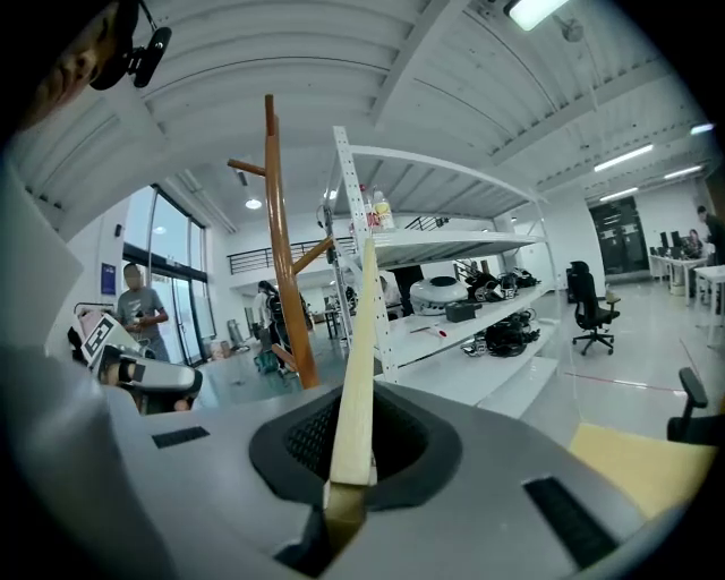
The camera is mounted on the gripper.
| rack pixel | 278,227 |
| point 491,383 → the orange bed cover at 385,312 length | Not in frame. |
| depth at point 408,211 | 126.0 cm. |
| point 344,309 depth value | 104.9 cm. |
